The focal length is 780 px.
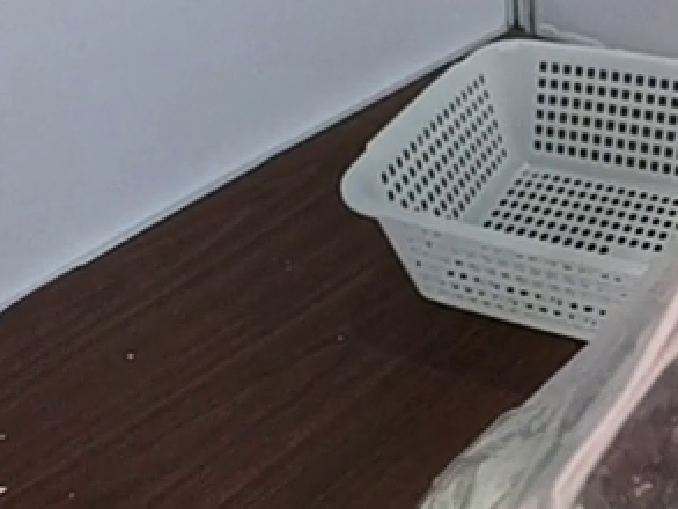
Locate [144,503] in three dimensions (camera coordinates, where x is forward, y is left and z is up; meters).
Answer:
(0.451, 0.120, -0.151)

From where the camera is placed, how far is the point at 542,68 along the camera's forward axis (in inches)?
24.47

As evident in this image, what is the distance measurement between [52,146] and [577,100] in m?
0.44

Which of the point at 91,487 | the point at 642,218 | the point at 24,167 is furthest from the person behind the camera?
the point at 24,167

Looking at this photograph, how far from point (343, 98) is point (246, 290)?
30.1 centimetres

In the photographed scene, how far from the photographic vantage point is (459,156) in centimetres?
59.3

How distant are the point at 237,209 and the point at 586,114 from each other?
0.31m

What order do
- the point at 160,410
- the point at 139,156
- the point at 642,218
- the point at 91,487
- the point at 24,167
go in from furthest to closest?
the point at 139,156 > the point at 24,167 > the point at 642,218 > the point at 160,410 > the point at 91,487

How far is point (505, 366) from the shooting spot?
490mm

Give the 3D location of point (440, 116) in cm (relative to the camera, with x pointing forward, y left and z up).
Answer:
(57.5, -7.6, 10.4)

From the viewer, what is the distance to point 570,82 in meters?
0.61

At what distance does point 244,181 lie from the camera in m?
0.72

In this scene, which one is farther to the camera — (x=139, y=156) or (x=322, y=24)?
(x=322, y=24)

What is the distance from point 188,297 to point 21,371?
143 millimetres

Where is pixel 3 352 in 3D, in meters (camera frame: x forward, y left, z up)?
(0.579, 0.266, -0.081)

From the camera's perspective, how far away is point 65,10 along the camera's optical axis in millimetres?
586

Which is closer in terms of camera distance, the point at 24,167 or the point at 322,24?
the point at 24,167

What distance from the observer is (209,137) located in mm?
726

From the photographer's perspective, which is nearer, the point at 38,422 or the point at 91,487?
the point at 91,487

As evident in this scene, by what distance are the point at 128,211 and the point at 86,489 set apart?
0.30m

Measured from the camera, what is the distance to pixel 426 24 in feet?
2.80

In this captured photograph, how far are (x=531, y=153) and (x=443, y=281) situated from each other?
202mm

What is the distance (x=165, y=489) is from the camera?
1.498 feet
